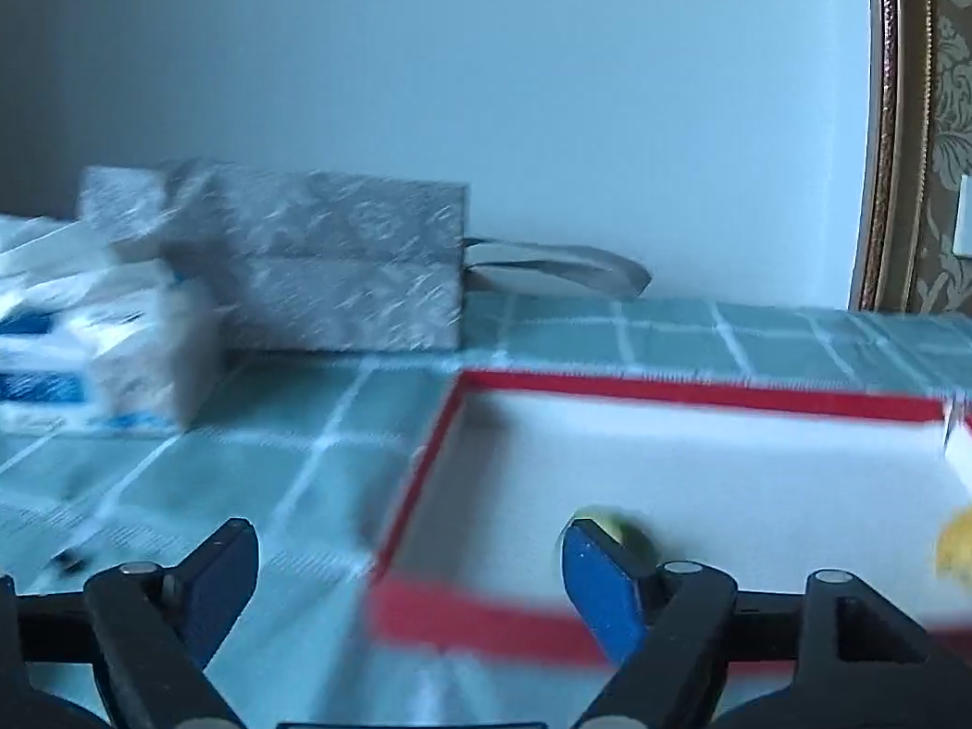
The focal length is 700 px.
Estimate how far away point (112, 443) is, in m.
0.386
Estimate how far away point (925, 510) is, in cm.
29.0
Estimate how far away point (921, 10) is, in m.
0.492
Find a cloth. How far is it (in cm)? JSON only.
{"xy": [304, 445], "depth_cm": 38.6}
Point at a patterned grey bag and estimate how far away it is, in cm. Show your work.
Location: (314, 261)
Edge pixels: (353, 350), (370, 177)
Span in pixels = sqrt((370 - 353)^2 + (350 - 177)^2) = 174 px
True span: about 12.0 cm
Depth = focal length * true span / span in pixels = 700 * 12.0 / 174 = 48.3 cm
